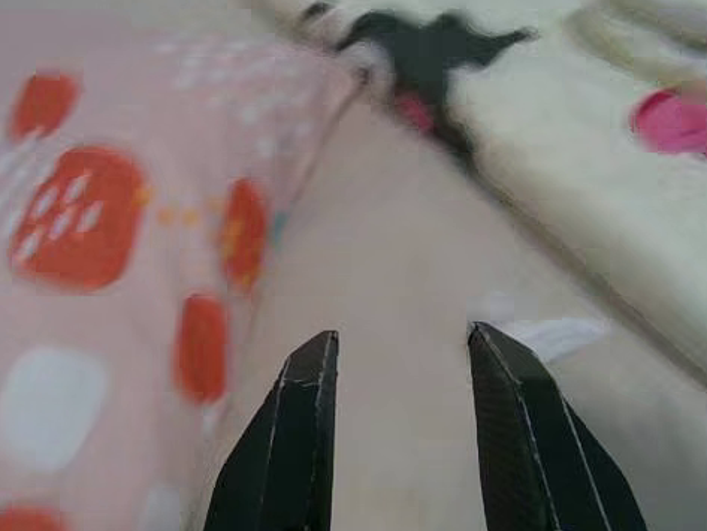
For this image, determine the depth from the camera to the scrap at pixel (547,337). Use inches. 15.6 in.
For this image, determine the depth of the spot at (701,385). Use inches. 15.2 in.
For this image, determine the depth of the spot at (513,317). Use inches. 16.3 in.
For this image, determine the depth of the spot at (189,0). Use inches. 23.7 in.
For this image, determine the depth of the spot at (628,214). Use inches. 15.8 in.
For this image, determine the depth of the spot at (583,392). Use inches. 15.3 in.
